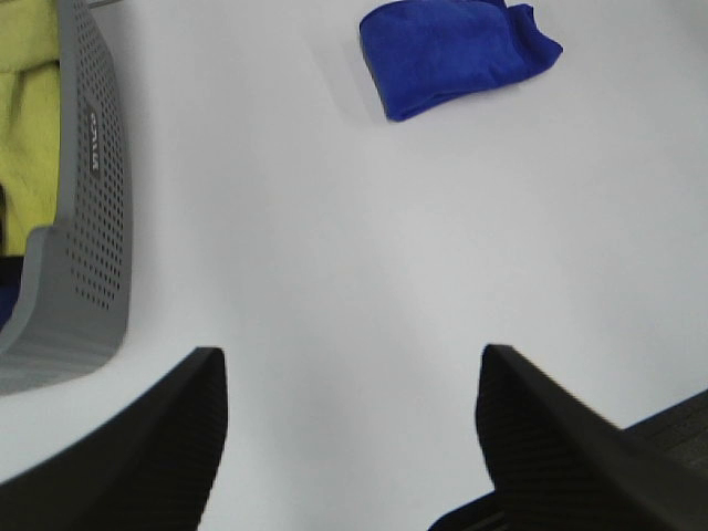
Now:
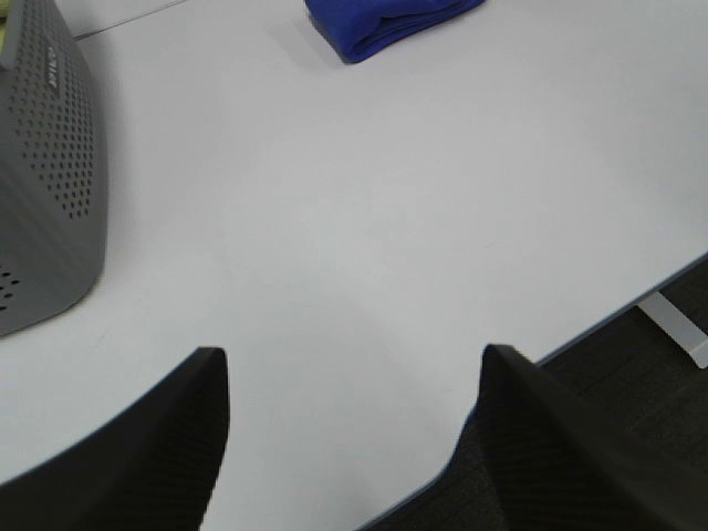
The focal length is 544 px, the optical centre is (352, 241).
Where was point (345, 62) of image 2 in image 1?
[388, 119]
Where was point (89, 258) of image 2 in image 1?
[119, 331]
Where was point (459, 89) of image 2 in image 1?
[493, 185]
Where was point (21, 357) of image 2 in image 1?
[52, 410]
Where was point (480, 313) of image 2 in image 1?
[458, 445]
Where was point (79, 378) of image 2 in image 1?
hidden
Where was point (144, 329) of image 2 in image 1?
hidden
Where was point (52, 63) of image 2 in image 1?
[94, 136]
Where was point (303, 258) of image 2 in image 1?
[316, 355]
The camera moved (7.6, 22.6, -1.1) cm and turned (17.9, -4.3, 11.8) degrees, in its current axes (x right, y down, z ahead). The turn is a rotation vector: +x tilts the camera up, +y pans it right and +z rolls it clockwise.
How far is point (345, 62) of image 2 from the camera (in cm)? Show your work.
Same point in image 1: (388, 119)
Lens distortion: small
Without the rotation = (388, 119) rotated by (-17.9, 4.3, -11.8) degrees = (420, 281)
Parallax in y = 281 - 62 = 219 px
Pixels from centre = 281 - 241 = 40 px
Depth = (focal length * move down - pixels from centre * move ahead) / parallax = (544 * 22.6 - 40 * (-1.1)) / 219 = (12294.4 - (-44)) / 219 = 12338.4 / 219 = 56.3 cm
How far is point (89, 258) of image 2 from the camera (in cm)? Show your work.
Same point in image 1: (119, 331)
Lens distortion: small
Without the rotation = (119, 331) rotated by (-17.9, 4.3, -11.8) degrees = (184, 563)
Parallax in y = 563 - 258 = 305 px
Pixels from centre = 563 - 241 = 322 px
Depth = (focal length * move down - pixels from centre * move ahead) / parallax = (544 * 22.6 - 322 * (-1.1)) / 305 = (12294.4 - (-354.2)) / 305 = 12648.6 / 305 = 41.5 cm
